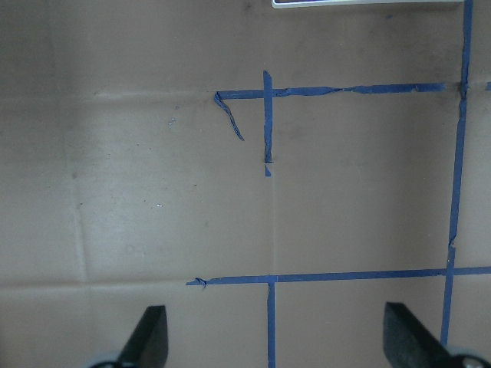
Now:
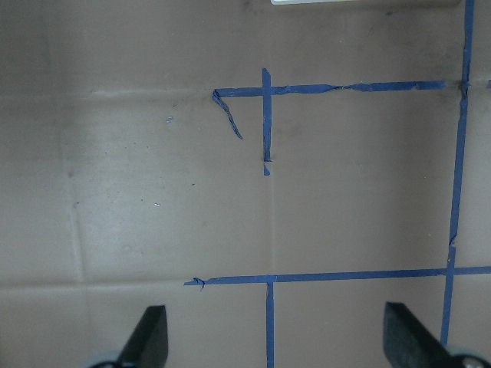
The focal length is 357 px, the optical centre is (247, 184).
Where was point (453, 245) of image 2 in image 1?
[452, 246]
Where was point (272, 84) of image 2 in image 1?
[273, 86]
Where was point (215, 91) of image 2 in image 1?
[217, 93]
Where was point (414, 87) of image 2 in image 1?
[414, 89]
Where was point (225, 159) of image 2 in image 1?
[226, 161]
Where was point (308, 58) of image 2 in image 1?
[308, 61]
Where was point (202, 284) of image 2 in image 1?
[204, 283]
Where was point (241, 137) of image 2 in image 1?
[242, 139]
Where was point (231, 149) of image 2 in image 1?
[232, 151]
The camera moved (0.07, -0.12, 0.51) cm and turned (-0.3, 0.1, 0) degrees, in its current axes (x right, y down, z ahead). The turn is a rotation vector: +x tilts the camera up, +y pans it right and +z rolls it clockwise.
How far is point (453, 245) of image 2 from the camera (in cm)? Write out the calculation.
In image 1: (452, 246)
Lens distortion: small
Without the rotation = (452, 246) rotated by (0.3, -0.1, 0) degrees = (451, 244)
Parallax in x = 451 - 453 = -2 px, too small to triangulate
Depth ~ 46.8 cm
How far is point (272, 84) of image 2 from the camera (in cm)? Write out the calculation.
In image 1: (273, 86)
Lens distortion: small
Without the rotation = (273, 86) rotated by (0.3, -0.1, 0) degrees = (272, 84)
Parallax in x = 272 - 272 = 0 px, too small to triangulate
Depth ~ 42.5 cm
